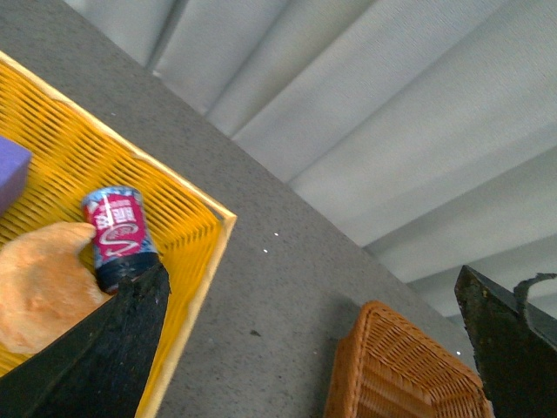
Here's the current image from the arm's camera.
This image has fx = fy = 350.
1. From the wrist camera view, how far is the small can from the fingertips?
That's about 210 millimeters.
